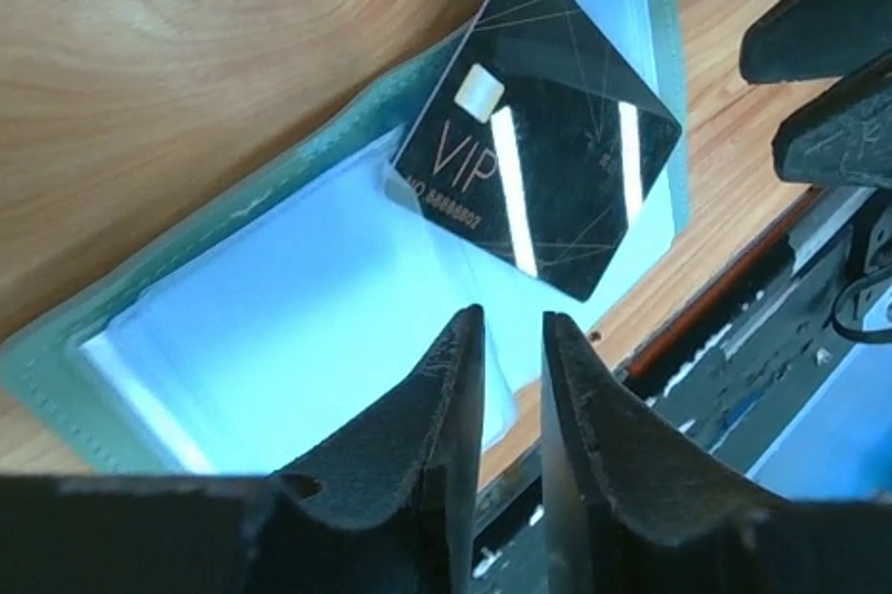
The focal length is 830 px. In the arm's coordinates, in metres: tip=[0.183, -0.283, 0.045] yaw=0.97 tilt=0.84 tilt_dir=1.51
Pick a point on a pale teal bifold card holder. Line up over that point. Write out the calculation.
Pale teal bifold card holder: pixel (46, 373)
Spot straight below the gripper: (403, 259)
Gap right in the picture ≈ -0.067 m
Gap up in the picture ≈ 0.005 m, ignoring height (the point only appears below the landing spot because of the viewpoint)
Picture right, in the arm's axes = (cos(yaw), sin(yaw)) = (cos(0.97), sin(0.97)) = (0.565, 0.825)
Picture up, in the arm's axes = (-sin(yaw), cos(yaw)) = (-0.825, 0.565)
Move = gap right * picture right + gap up * picture up = -0.067 * (0.565, 0.825) + 0.005 * (-0.825, 0.565) = (-0.042, -0.052) m
Goal = tip + move = (0.183, -0.283) + (-0.042, -0.052) = (0.141, -0.335) m
Distance to move = sqrt((-0.042)^2 + (-0.052)^2) = 0.067 m
Lined up before moving (within 0.02 m)? 0.067 >= 0.02, so no
